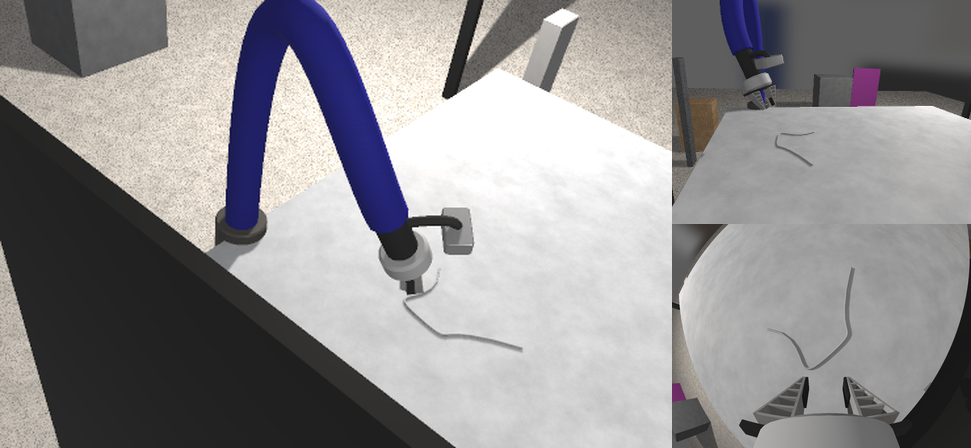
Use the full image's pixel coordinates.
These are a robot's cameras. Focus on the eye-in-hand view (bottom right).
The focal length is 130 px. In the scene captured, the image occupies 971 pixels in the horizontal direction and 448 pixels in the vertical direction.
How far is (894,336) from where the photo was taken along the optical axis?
0.621 feet

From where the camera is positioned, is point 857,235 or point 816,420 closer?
point 816,420

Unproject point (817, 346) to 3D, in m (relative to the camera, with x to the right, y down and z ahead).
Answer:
(-0.007, 0.018, 0.210)

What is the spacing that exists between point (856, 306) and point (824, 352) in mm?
93

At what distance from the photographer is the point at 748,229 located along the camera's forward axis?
1.041 ft

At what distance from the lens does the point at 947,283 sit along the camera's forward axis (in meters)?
0.176

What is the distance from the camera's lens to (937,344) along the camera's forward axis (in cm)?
17.0

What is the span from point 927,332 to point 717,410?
0.525m

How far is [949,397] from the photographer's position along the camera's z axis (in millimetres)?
263

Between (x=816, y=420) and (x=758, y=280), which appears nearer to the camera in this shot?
(x=816, y=420)

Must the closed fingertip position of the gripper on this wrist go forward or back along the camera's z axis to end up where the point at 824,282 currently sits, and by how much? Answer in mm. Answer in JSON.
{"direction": "forward", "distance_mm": 115}

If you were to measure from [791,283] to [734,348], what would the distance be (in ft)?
0.608

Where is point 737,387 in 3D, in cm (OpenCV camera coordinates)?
(-18.4, 11.3, 23.0)

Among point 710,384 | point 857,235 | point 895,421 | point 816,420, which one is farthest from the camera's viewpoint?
point 710,384

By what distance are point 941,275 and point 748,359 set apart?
1.508ft

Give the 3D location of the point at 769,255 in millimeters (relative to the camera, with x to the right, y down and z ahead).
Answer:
(-129, -201, 263)

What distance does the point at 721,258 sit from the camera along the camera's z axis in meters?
0.322

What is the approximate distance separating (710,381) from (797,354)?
286 mm

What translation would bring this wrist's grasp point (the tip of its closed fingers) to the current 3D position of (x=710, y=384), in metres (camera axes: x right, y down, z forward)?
(-0.314, 0.093, 0.142)

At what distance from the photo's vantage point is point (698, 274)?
1.165 ft

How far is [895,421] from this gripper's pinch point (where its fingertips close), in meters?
0.175

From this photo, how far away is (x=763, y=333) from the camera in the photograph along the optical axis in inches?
9.17

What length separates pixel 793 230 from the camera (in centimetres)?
26.6

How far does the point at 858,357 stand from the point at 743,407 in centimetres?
26.1

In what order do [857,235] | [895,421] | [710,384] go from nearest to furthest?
[895,421], [857,235], [710,384]

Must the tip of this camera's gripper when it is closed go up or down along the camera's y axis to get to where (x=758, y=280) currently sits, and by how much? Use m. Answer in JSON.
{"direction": "up", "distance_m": 0.170}

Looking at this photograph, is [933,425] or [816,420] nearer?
[816,420]
